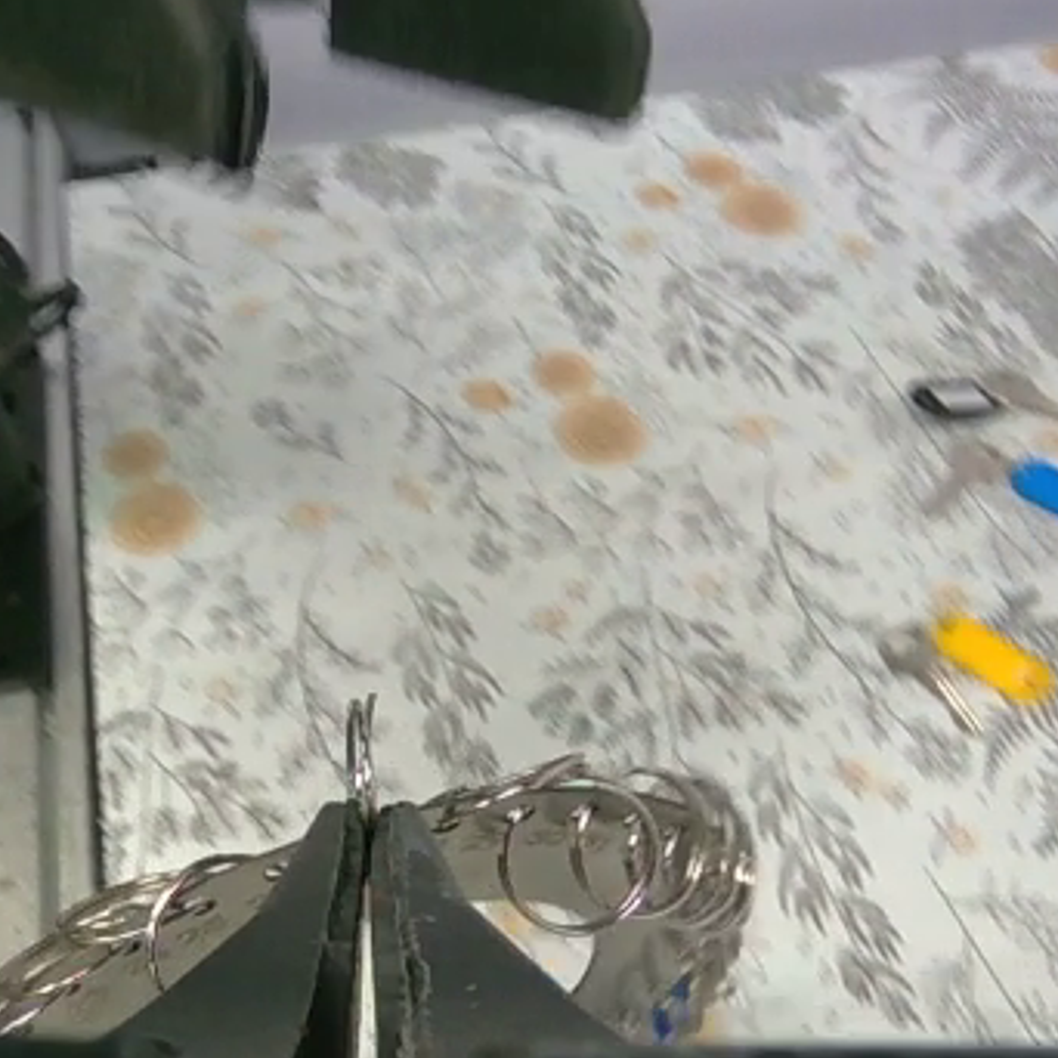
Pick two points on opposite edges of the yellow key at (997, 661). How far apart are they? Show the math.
Physical size: about 4.7 cm
Edge pixels: (935, 623), (1046, 692)
Size in the image = sqrt((1046 - 935)^2 + (692 - 623)^2) = 131 px
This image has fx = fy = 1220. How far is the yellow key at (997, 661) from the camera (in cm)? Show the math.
Depth = focal length * physical size / size in the image = 1220 * 4.7 / 131 = 43.8 cm
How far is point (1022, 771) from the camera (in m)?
0.44
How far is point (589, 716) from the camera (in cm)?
46.4
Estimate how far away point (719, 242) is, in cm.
61.1
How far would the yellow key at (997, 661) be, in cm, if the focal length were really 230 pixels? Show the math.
Depth = focal length * physical size / size in the image = 230 * 4.7 / 131 = 8.3 cm
